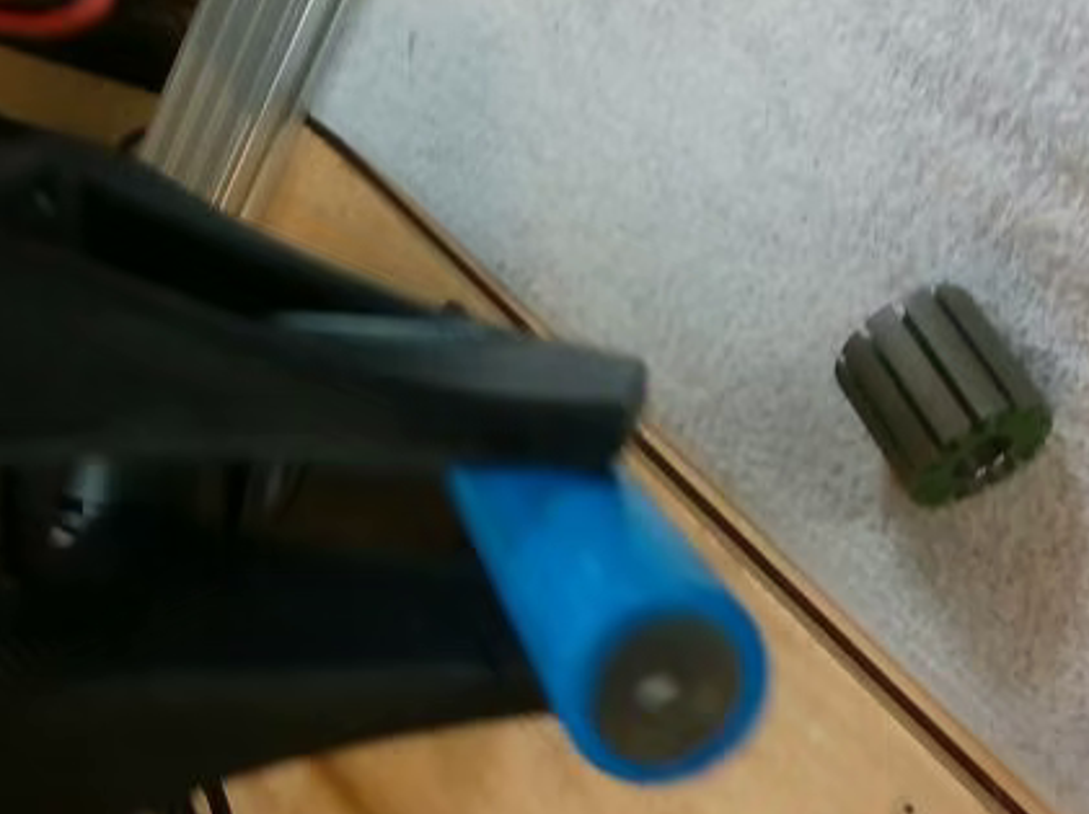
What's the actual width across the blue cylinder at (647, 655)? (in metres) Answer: 0.018
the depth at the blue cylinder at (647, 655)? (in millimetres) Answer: 131
